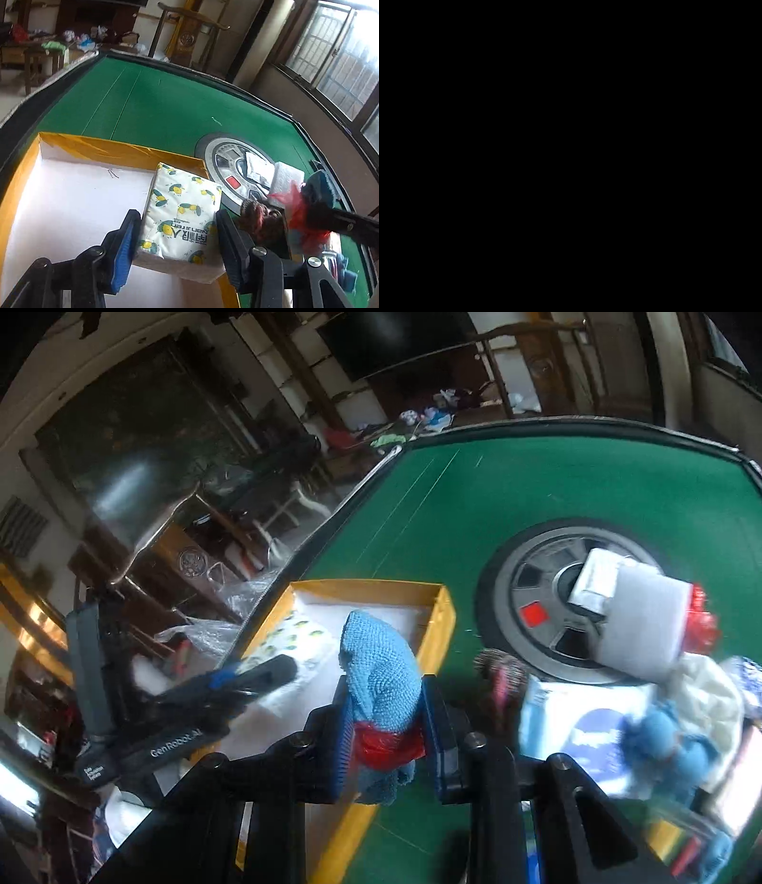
Prompt: Along the viewing direction, how far away is the round grey disc at pixel (228, 159)? Answer in inches.
Response: 14.4 inches

Prompt: How much larger is the depth of the spot at pixel (131, 41) than that of the green felt table at pixel (155, 106)? Answer in inches.
Response: 60.0 inches

Prompt: Find the distance between the white tissue pack at pixel (183, 203) and the round grey disc at pixel (228, 159). Answer in inches.
Response: 10.6 inches

Prompt: The green felt table at pixel (155, 106) is how far from the spot at pixel (41, 68)? Answer in inches.
Response: 73.0 inches

Prompt: am i right that the white tissue pack at pixel (183, 203) is further from camera than the spot at pixel (323, 139)
Response: No

Prompt: checking depth order, the spot at pixel (38, 71) or the spot at pixel (219, 56) nearer the camera?
Response: The spot at pixel (38, 71)

Prompt: Range to the spot at pixel (261, 293)? Answer in inches.
Response: 1.9 inches

Prompt: From the camera's point of view, which is nearer: the spot at pixel (41, 68) or the spot at pixel (197, 195)?
Response: The spot at pixel (197, 195)

